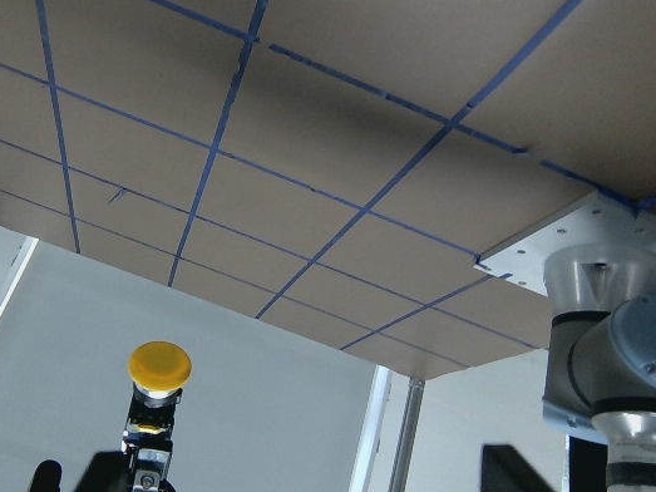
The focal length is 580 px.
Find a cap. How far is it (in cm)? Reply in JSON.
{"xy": [158, 363], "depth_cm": 41.7}
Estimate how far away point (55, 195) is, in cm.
116.1
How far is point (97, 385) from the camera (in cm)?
233.4
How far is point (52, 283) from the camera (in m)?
2.422
